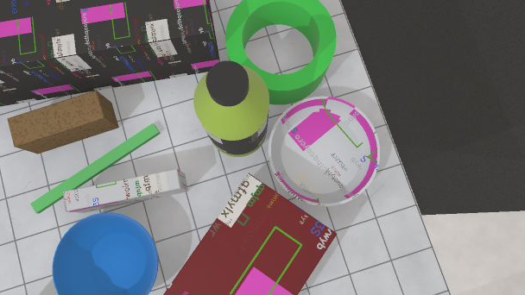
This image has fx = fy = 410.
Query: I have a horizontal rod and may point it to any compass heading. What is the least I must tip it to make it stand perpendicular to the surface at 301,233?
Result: Roughly 90 degrees
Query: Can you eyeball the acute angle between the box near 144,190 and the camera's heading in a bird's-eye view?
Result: Roughly 76 degrees
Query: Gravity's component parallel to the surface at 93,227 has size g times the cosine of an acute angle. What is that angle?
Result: Roughly 32 degrees
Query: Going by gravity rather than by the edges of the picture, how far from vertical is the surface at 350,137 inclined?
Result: Roughly 90 degrees
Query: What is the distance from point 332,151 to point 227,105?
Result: Roughly 16.7 centimetres
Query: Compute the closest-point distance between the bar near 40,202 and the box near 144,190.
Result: Roughly 0.8 centimetres
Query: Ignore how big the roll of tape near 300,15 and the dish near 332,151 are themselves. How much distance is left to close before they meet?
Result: Roughly 0.6 centimetres
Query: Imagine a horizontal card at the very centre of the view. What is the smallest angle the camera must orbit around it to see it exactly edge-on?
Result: Roughly 80 degrees
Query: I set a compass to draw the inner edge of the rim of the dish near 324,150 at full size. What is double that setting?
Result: Roughly 10.6 centimetres
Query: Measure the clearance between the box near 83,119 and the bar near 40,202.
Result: Roughly 1.8 centimetres
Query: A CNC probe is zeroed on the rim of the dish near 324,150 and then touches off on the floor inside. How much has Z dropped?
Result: Roughly 2.0 centimetres
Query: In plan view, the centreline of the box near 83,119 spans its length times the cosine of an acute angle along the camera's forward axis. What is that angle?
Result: Roughly 69 degrees
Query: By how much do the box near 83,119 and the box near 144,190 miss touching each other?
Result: Roughly 5.6 centimetres
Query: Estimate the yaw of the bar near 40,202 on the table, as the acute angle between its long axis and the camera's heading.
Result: Roughly 53 degrees
